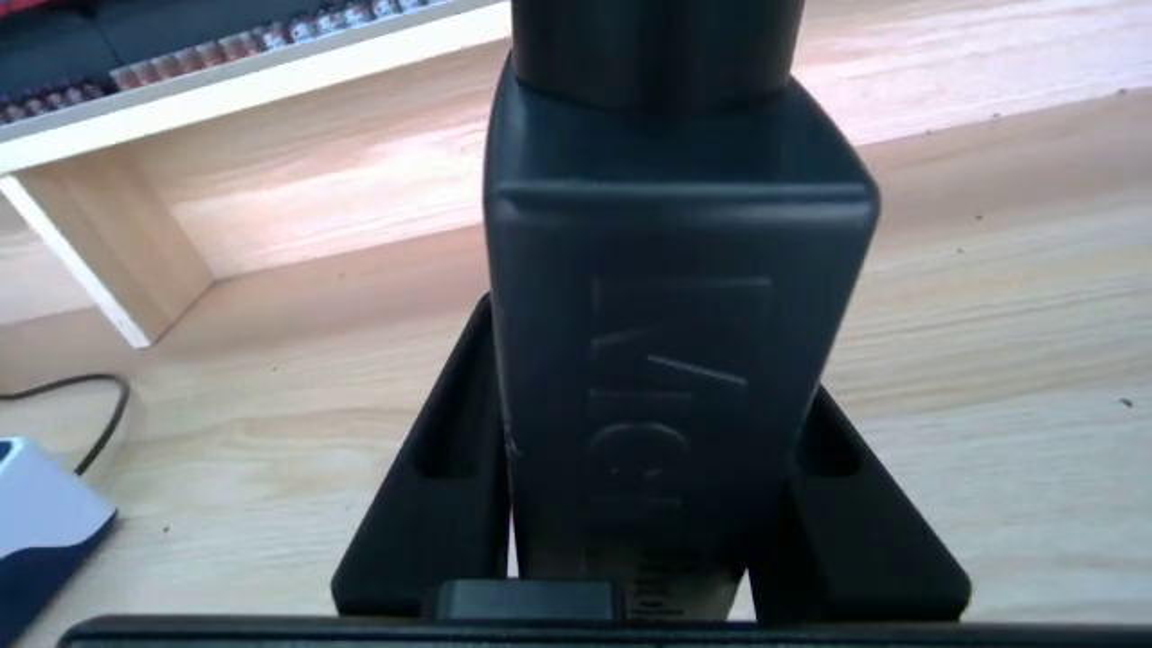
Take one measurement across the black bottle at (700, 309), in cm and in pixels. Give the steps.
Real size ≈ 3.4 cm
Edges: (495, 309), (843, 309)
Apparent size = 843 − 495 = 348 px
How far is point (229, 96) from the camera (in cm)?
37.3
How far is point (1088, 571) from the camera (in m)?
0.200
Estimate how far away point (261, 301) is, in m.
0.519
